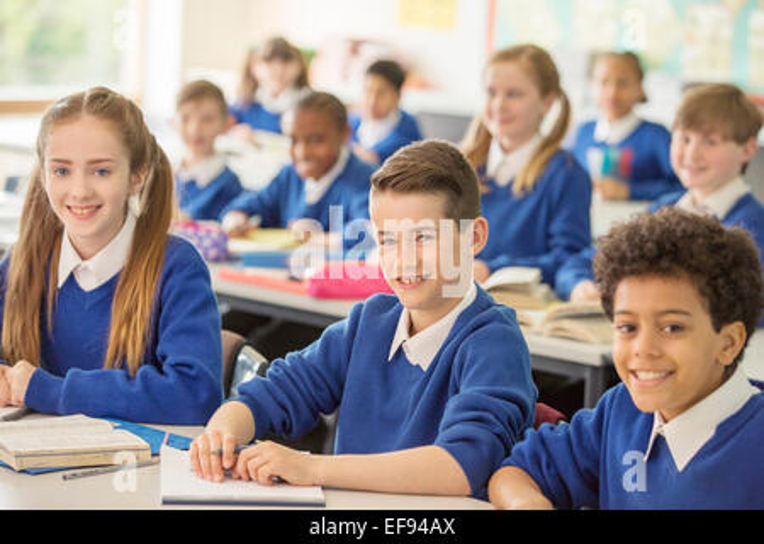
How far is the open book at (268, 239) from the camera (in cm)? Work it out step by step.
Edge pixels: (227, 246), (299, 241)
Physical size: about 22.6 cm
Size in pixels = sqrt((299 - 227)^2 + (246 - 241)^2) = 72 px
Focal length: about 1090 px
Depth = focal length * physical size / size in pixels = 1090 * 22.6 / 72 = 342.1 cm
